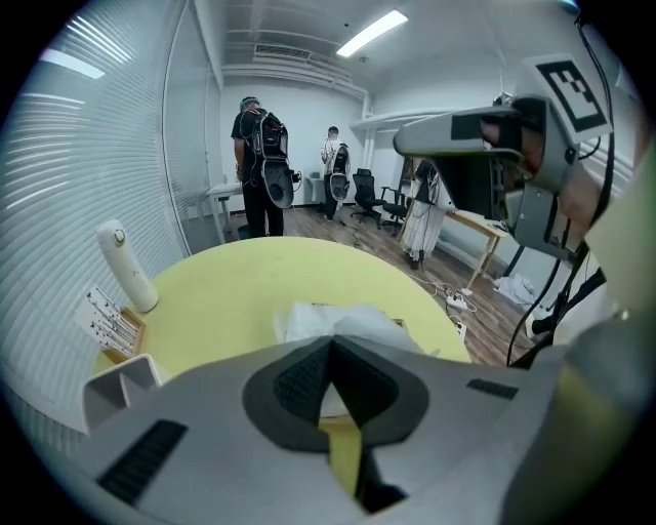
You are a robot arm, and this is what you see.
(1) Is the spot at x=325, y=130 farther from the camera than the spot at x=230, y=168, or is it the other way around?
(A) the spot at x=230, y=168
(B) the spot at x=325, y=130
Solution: (B)
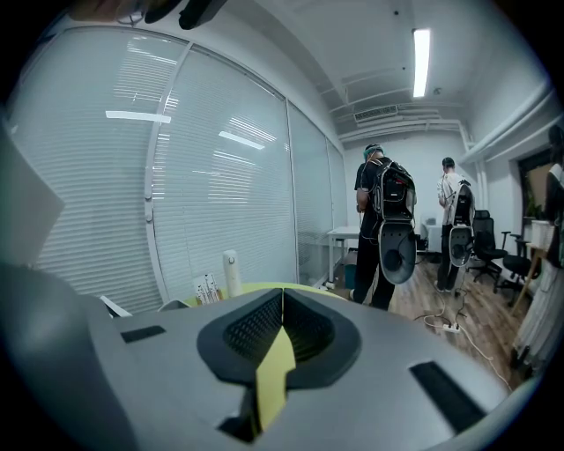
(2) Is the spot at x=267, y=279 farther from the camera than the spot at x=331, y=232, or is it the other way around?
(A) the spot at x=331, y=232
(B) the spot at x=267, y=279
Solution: (A)
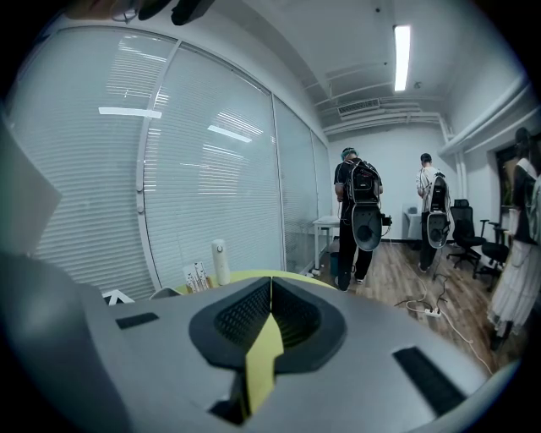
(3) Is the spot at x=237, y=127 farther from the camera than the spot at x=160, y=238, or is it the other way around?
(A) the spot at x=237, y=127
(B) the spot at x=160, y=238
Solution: (A)
